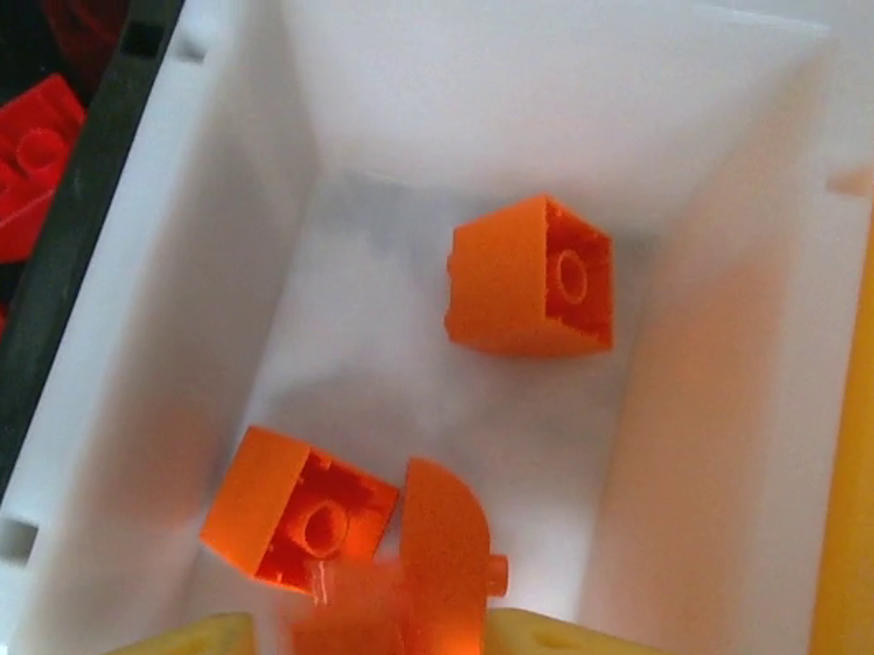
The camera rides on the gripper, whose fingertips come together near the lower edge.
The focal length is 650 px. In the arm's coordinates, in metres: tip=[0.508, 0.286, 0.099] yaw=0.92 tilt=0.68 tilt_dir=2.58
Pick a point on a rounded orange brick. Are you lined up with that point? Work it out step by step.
Rounded orange brick: at (449, 581)
Where the gripper would land, going straight down: (383, 617)
Offset right in the image ≈ 0.014 m
Offset up in the image ≈ 0.007 m
Image right, in the arm's axes = (cos(yaw), sin(yaw)) = (cos(0.92), sin(0.92)) = (0.606, 0.796)
Image up, in the arm's axes = (-sin(yaw), cos(yaw)) = (-0.796, 0.606)
Move = offset right × image right + offset up × image up = 0.014 × (0.606, 0.796) + 0.007 × (-0.796, 0.606) = (0.003, 0.015) m
Target = tip + move = (0.508, 0.286) + (0.003, 0.015) = (0.511, 0.301) m
Distance to move = √(0.003² + 0.015²) = 0.015 m
Lined up (within 0.02 m)? 0.015 < 0.02, so yes
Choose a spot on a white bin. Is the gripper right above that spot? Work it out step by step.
White bin: at (226, 297)
Where the gripper would land, going straight down: (383, 617)
Offset right in the image ≈ -0.033 m
Offset up in the image ≈ 0.069 m
Image right, in the arm's axes = (cos(yaw), sin(yaw)) = (cos(0.92), sin(0.92)) = (0.606, 0.796)
Image up, in the arm's axes = (-sin(yaw), cos(yaw)) = (-0.796, 0.606)
Move = offset right × image right + offset up × image up = -0.033 × (0.606, 0.796) + 0.069 × (-0.796, 0.606) = (-0.075, 0.016) m
Target = tip + move = (0.508, 0.286) + (-0.075, 0.016) = (0.433, 0.302) m
Distance to move = √((-0.075)² + 0.016²) = 0.077 m
Lined up (within 0.02 m)? 0.077 ≥ 0.02, so no
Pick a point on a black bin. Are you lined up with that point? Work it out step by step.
Black bin: at (76, 281)
Where the gripper would land, going straight down: (383, 617)
Offset right in the image ≈ -0.047 m
Offset up in the image ≈ 0.057 m
Image right, in the arm's axes = (cos(yaw), sin(yaw)) = (cos(0.92), sin(0.92)) = (0.606, 0.796)
Image up, in the arm's axes = (-sin(yaw), cos(yaw)) = (-0.796, 0.606)
Move = offset right × image right + offset up × image up = -0.047 × (0.606, 0.796) + 0.057 × (-0.796, 0.606) = (-0.074, -0.003) m
Target = tip + move = (0.508, 0.286) + (-0.074, -0.003) = (0.434, 0.283) m
Distance to move = √((-0.074)² + (-0.003)²) = 0.074 m
Lined up (within 0.02 m)? 0.074 ≥ 0.02, so no
